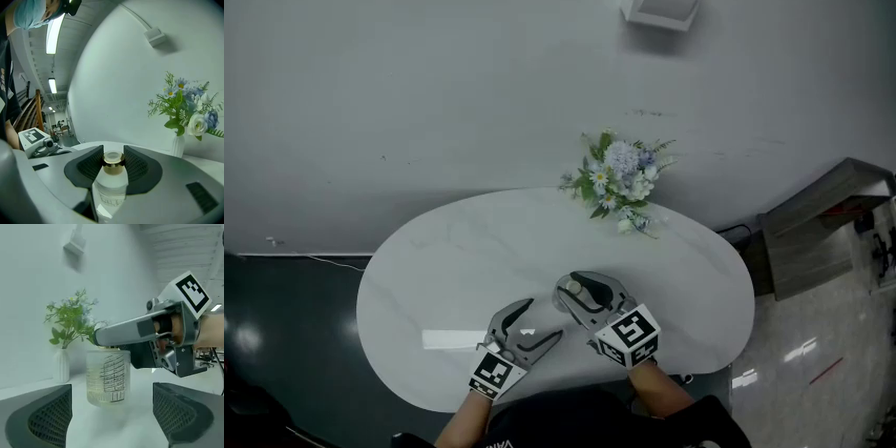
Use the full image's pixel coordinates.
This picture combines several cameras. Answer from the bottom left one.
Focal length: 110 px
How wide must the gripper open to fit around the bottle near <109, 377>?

2.4 inches

